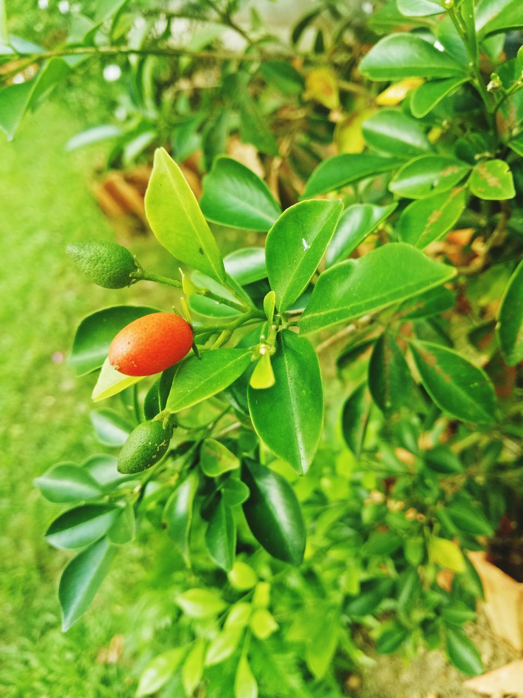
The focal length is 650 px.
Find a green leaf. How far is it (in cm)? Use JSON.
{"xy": [371, 284], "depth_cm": 12.5}
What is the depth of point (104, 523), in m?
0.178
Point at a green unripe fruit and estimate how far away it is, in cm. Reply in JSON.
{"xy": [104, 262], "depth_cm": 13.1}
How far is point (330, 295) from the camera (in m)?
0.133
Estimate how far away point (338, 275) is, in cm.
13.3
